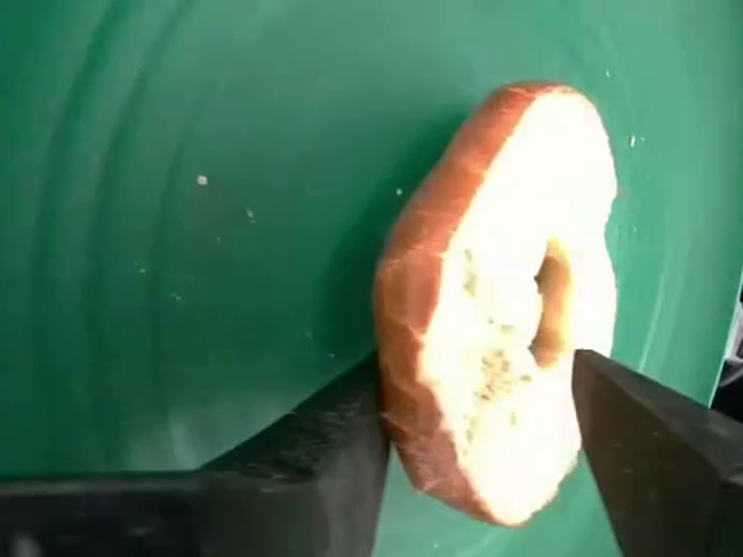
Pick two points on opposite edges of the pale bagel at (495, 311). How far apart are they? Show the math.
Real size ≈ 9.1 cm
Edge pixels: (495, 91), (495, 523)
Apparent size = 523 - 91 = 432 px
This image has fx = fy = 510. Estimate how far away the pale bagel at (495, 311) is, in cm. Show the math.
Distance = focal length * real size / apparent size = 510 * 9.1 / 432 = 10.7 cm
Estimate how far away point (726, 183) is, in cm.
20.5
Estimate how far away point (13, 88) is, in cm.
6.9
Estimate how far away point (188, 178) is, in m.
0.087
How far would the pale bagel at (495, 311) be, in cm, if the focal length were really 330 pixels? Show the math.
Distance = focal length * real size / apparent size = 330 * 9.1 / 432 = 7.0 cm
